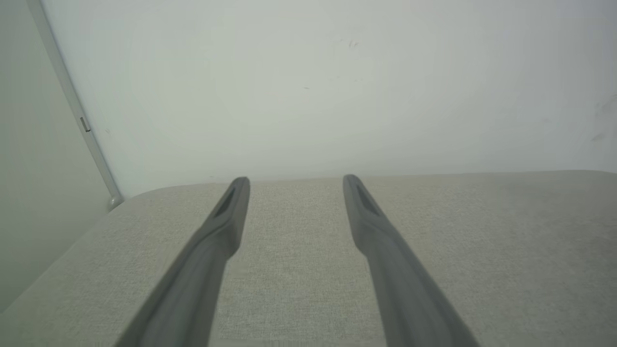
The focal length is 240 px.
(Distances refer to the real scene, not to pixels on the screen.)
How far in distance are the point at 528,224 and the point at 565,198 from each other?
0.143 meters

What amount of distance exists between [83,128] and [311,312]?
70.9cm

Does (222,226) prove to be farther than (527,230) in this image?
No

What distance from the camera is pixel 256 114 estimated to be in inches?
23.52

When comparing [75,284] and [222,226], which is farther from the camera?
[75,284]

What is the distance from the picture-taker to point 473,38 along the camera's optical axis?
20.84 inches

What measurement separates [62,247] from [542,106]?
1.236 metres

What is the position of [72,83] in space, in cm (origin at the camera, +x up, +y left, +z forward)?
(19.9, 57.2, 55.0)

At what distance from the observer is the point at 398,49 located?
53.7 cm

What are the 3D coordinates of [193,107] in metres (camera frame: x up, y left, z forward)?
(0.144, 0.285, 0.589)

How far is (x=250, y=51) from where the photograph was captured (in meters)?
0.536

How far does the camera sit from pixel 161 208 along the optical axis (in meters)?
0.413

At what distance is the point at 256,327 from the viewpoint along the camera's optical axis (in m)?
0.216

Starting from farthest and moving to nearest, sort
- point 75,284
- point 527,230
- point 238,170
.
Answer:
point 238,170, point 527,230, point 75,284

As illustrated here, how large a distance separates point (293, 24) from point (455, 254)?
20.54 inches

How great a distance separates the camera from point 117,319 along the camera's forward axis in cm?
22.7

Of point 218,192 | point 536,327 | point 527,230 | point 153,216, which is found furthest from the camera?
point 218,192

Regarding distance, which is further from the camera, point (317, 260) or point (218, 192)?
point (218, 192)

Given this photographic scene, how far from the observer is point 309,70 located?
1.818 ft

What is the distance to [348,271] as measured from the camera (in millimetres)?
269

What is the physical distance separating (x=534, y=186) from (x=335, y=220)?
389 mm

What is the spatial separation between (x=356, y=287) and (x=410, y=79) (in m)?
0.501

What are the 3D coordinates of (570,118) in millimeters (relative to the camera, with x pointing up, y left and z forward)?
(130, -727, 616)
